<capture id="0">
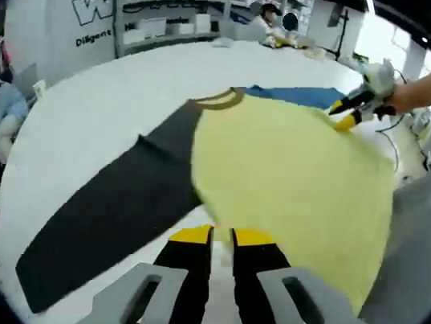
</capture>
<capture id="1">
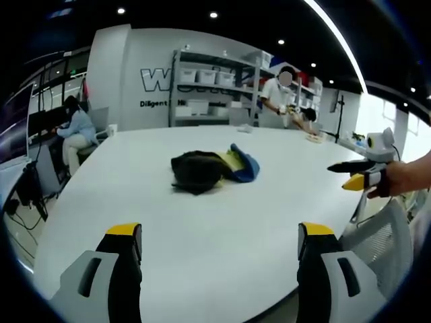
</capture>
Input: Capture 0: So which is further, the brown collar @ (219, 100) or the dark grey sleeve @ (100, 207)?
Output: The brown collar
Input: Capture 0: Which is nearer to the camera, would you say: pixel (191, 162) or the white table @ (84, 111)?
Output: Pixel (191, 162)
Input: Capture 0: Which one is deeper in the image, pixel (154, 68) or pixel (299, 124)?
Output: Pixel (154, 68)
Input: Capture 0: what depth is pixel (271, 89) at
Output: 16.2 inches
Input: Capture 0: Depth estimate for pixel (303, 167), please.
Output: 9.0 inches
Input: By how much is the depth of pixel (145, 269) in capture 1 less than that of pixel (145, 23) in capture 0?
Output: 51.4 inches
